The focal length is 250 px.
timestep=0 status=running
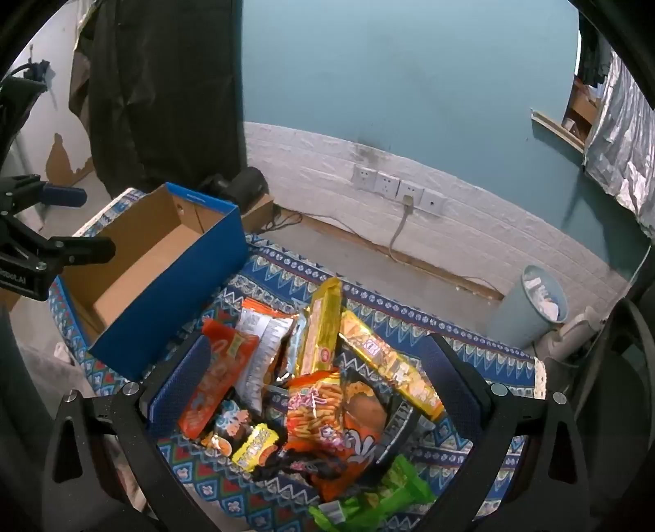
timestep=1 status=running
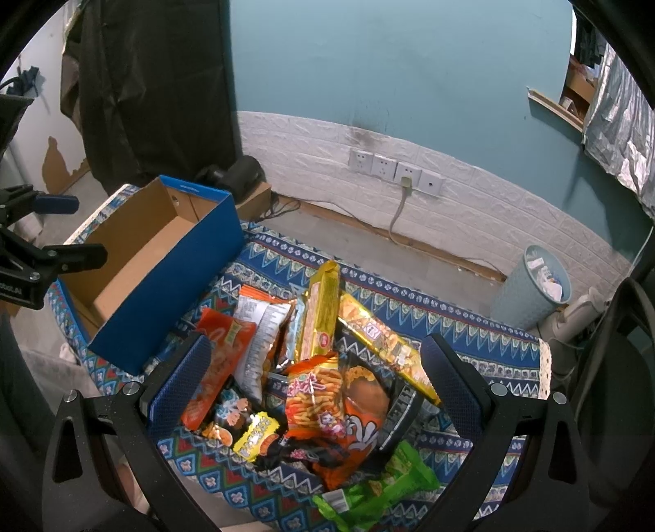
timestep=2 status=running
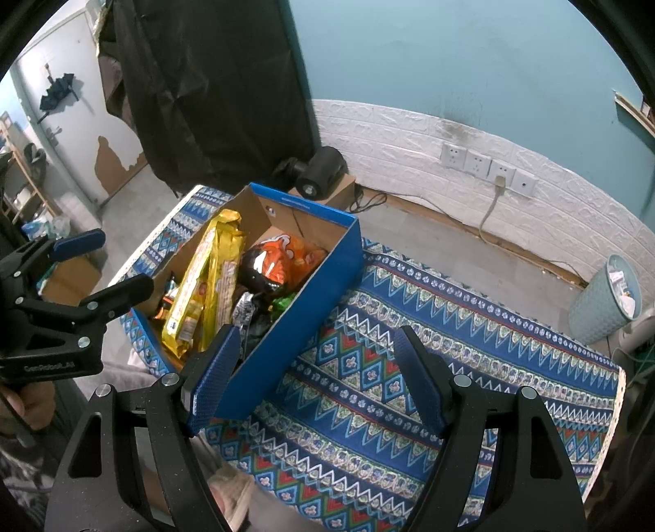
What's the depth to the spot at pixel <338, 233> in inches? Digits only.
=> 14.6
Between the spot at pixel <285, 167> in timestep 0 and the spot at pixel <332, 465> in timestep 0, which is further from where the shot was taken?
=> spot at pixel <285, 167> in timestep 0
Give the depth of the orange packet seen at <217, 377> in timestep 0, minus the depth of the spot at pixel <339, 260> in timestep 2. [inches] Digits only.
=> -2.6
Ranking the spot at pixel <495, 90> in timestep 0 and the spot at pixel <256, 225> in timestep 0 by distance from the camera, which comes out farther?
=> spot at pixel <256, 225> in timestep 0
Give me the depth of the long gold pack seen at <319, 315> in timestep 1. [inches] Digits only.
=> 12.7
